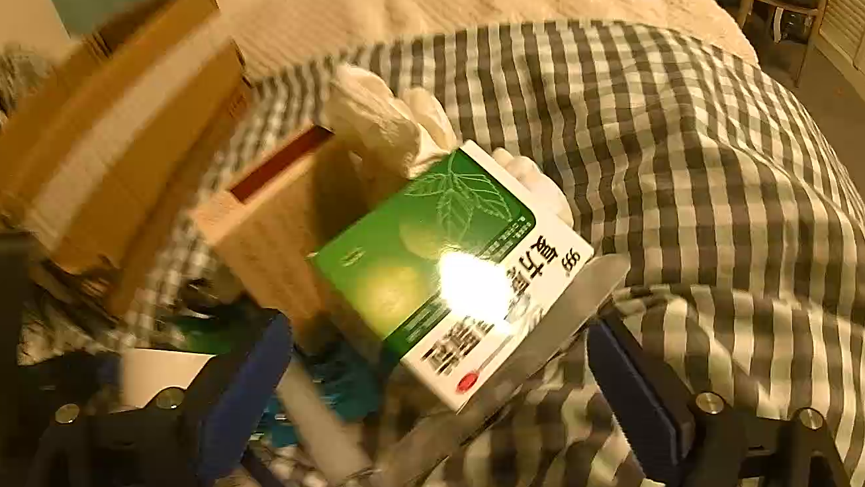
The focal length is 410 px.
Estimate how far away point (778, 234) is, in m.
0.14
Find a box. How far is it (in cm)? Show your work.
Pixel: (458, 265)
Edges: (376, 207), (523, 339)
Span in the image = √((523 - 376)² + (339 - 207)²) = 198 px
Physical span ≈ 7.4 cm
Distance = focal length · physical span / span in the image = 410 · 7.4 / 198 = 15.3 cm
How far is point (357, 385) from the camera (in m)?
0.20
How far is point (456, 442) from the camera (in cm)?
16.6
